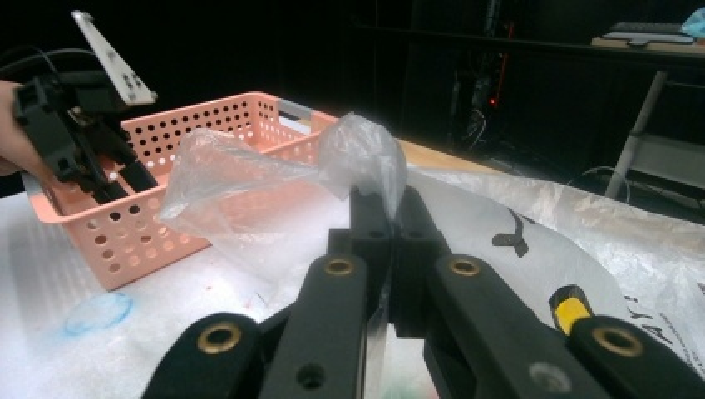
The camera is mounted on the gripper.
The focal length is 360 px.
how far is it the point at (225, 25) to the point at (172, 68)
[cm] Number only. 24
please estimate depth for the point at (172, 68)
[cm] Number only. 114
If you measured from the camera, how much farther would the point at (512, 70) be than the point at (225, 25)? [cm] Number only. 62
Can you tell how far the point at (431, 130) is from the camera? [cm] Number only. 190
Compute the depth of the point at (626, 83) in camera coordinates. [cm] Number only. 137
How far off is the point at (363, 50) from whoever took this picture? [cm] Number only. 142
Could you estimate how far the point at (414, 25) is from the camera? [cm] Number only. 144
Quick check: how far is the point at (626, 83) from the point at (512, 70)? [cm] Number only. 58
